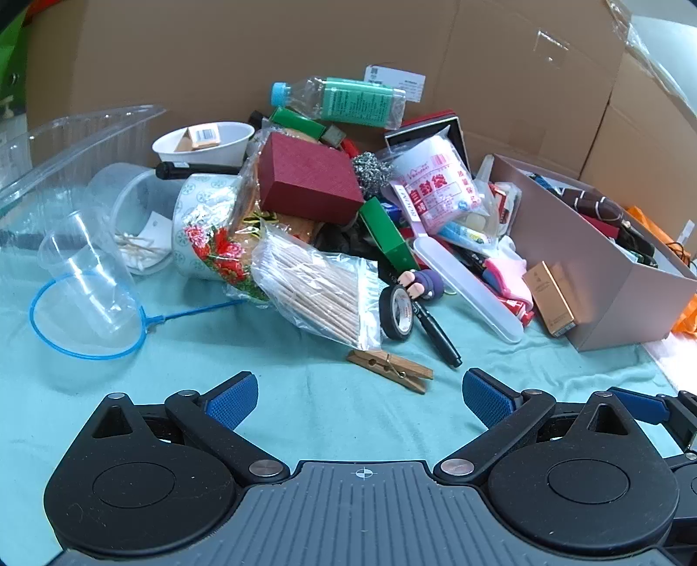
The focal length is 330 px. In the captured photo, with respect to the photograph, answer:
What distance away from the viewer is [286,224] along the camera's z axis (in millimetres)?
254

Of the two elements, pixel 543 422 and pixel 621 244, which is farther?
pixel 621 244

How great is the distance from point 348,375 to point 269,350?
0.058 m

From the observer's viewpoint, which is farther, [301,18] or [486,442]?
[301,18]

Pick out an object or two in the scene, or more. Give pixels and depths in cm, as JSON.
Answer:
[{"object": "cardboard wall", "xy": [262, 51], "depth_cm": 30.9}]

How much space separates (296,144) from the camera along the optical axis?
25.9cm

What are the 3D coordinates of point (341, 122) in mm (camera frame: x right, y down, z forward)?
(-23, -204, 345)

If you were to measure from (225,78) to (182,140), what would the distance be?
137 millimetres

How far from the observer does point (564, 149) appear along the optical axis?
45.2 centimetres

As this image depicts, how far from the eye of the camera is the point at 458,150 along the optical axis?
0.378 m

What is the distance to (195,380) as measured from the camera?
0.186 metres

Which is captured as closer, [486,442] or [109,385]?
[486,442]

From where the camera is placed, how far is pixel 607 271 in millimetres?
256

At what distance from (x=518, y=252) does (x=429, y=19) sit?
340 mm

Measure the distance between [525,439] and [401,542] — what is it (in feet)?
0.160

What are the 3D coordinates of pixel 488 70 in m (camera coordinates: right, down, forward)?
(0.182, -0.320, 0.356)

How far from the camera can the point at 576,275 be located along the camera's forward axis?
299 millimetres

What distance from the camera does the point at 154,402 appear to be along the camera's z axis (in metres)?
0.164
